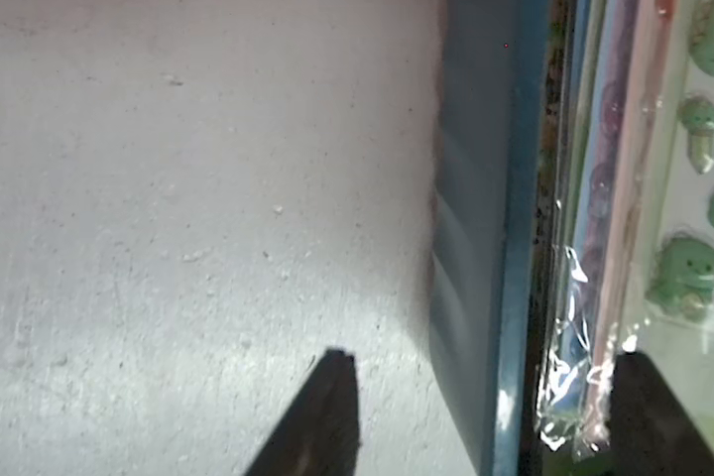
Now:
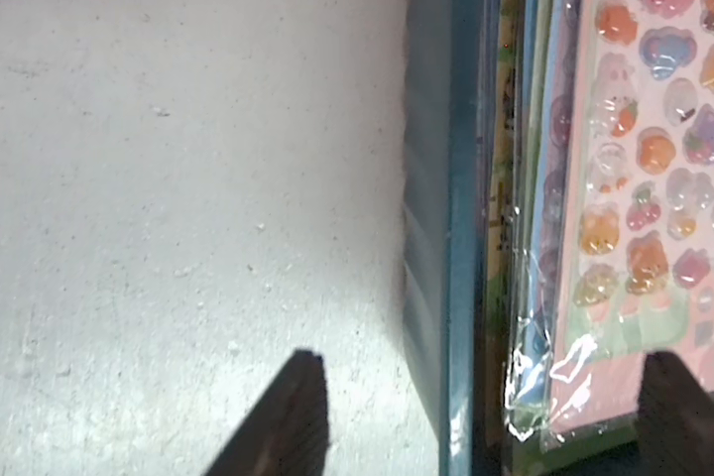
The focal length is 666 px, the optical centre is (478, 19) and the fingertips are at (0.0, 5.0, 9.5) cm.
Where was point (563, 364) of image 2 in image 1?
[600, 370]
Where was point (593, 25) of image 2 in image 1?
[653, 5]
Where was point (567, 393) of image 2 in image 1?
[603, 402]
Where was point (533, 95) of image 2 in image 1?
[583, 78]
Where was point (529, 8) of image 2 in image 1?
out of view
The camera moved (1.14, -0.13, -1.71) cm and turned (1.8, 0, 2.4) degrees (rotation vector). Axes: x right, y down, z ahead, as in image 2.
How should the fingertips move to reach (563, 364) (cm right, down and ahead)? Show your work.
Same point in image 1: (600, 370)
Lens distortion: small
Without the rotation = (600, 370) rotated by (-1.8, 0, -2.4) degrees = (617, 392)
Shift in x = 617 - 563 = 54 px
Pixels from centre = 617 - 478 = 139 px
Depth = (focal length * move right - pixels from centre * move ahead) / shift = (666 * 1.14 - 139 * (-1.71)) / 54 = (759.24 - (-237.69)) / 54 = 996.93 / 54 = 18.5 cm
Right of the camera ~ 2.4 cm
Down from the camera ~ 9.0 cm
From the fingertips = (right, down, depth) - fingertips = (2.4, 9.0, 18.5) - (0.0, 5.0, 9.5) = (2.4, 4.0, 9.0) cm
Would closing now pinch that exact spot? no
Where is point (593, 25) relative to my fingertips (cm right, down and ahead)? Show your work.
Same point in image 1: (653, 5)
Lens distortion: small
Without the rotation = (653, 5) rotated by (-1.8, 0, -2.4) degrees = (653, 19)
Shift in x = 653 - 593 = 60 px
Pixels from centre = 653 - 478 = 175 px
Depth = (focal length * move right - pixels from centre * move ahead) / shift = (666 * 1.14 - 175 * (-1.71)) / 60 = (759.24 - (-299.25)) / 60 = 1058.49 / 60 = 17.6 cm
Right of the camera = (x - centre x) * depth / focal length = (593 - 478) * 17.6 / 666 = 3.0 cm
Down from the camera = (y - centre y) * depth / focal length = (25 - 19) * 17.6 / 666 = 0.2 cm
From the fingertips = (right, down, depth) - fingertips = (3.0, 0.2, 17.6) - (0.0, 5.0, 9.5) = (3.0, -4.8, 8.1) cm
Would closing now pinch that exact spot? no
